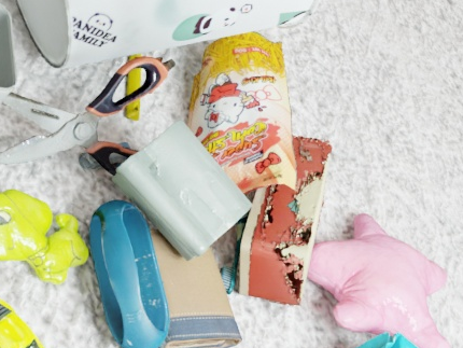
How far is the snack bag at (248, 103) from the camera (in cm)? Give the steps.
Edges: (231, 36), (249, 192)
Physical span ≈ 15.9 cm
Span in pixels = √((249 - 231)² + (192 - 36)²) = 157 px
Focal length ≈ 990 px
Distance from the camera = focal length × physical span / span in pixels = 990 × 15.9 / 157 = 100.3 cm
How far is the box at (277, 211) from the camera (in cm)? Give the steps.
Edges: (301, 136), (263, 299)
Physical span ≈ 16.5 cm
Span in pixels = √((301 - 263)² + (299 - 136)²) = 167 px
Distance from the camera = focal length × physical span / span in pixels = 990 × 16.5 / 167 = 97.8 cm
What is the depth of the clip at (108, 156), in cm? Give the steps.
Edges: (79, 161), (136, 151)
Physical span ≈ 5.5 cm
Span in pixels = √((136 - 79)² + (161 - 151)²) = 58 px
Distance from the camera = focal length × physical span / span in pixels = 990 × 5.5 / 58 = 93.9 cm
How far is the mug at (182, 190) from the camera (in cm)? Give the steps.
Edges: (143, 147), (219, 238)
Physical span ≈ 10.5 cm
Span in pixels = √((219 - 143)² + (238 - 147)²) = 119 px
Distance from the camera = focal length × physical span / span in pixels = 990 × 10.5 / 119 = 87.4 cm
